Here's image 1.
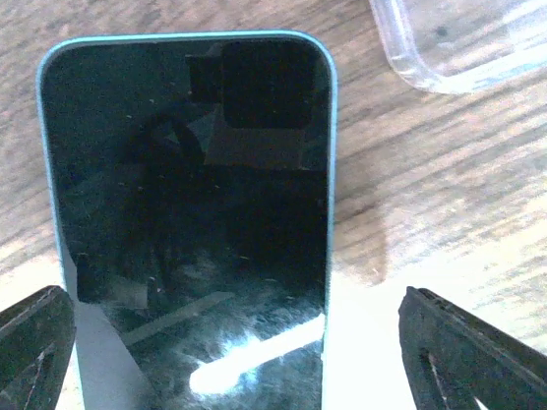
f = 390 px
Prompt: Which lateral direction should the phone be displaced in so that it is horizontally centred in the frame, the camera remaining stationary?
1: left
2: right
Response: 2

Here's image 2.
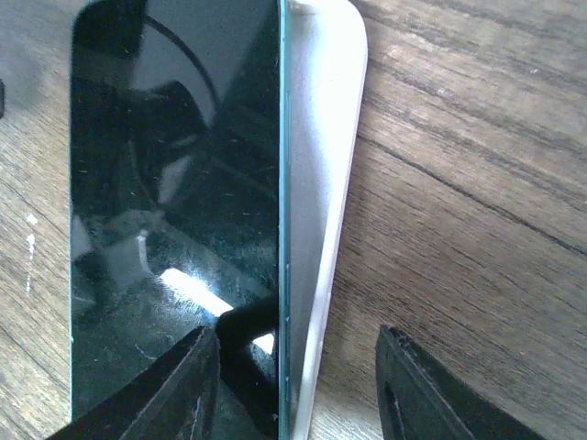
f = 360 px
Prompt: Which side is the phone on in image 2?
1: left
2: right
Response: 1

